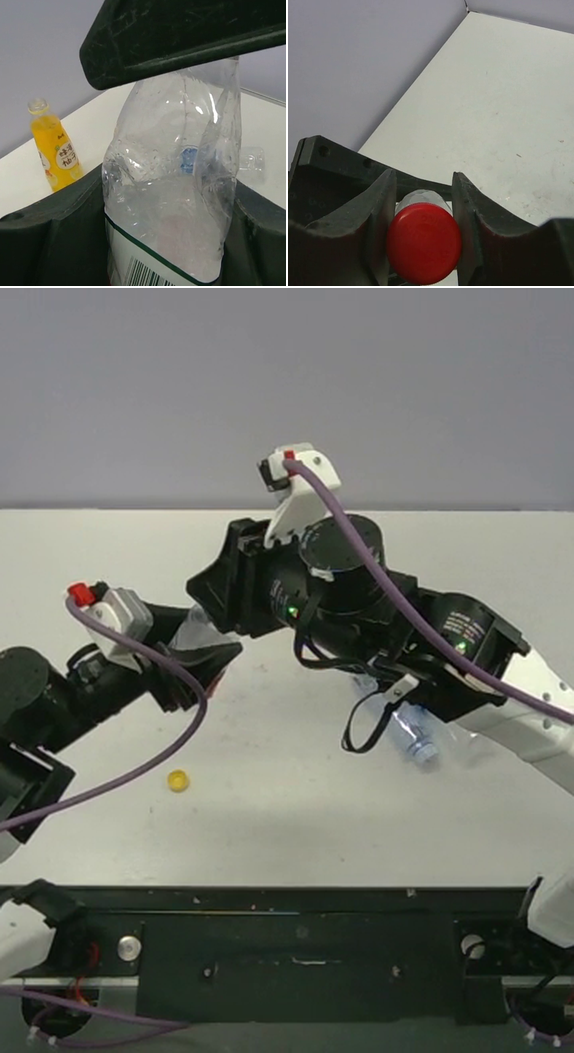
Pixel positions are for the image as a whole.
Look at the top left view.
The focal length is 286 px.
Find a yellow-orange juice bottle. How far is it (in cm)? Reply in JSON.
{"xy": [54, 146], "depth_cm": 48.0}
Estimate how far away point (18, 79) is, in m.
0.632
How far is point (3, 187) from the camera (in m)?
0.596
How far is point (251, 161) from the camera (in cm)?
63.5
